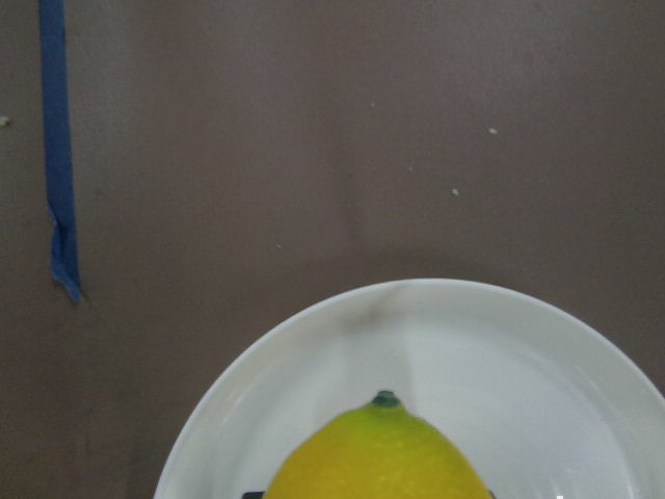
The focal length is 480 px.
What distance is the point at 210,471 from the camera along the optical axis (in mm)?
164

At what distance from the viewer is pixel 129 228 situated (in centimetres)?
18.1

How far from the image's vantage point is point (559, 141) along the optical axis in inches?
7.44

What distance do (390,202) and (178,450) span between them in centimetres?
11.3

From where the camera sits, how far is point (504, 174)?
0.614 feet

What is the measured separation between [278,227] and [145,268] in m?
0.052

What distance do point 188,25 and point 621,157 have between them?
178mm

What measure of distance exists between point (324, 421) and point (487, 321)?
0.223ft

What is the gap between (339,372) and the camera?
17.3 centimetres

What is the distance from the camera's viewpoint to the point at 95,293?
179 mm

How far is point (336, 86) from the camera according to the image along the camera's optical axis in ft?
0.619

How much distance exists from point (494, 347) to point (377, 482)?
0.069 m

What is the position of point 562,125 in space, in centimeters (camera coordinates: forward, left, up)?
(19.0, -9.0, 5.0)

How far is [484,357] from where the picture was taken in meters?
0.175

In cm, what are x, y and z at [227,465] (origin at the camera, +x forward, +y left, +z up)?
(16.6, 3.6, -7.3)

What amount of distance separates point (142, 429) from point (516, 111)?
0.185 metres

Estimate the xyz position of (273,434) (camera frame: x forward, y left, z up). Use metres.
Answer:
(0.170, 0.021, -0.064)

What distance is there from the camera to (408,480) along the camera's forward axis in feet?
0.433

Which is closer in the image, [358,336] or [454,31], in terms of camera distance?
[358,336]
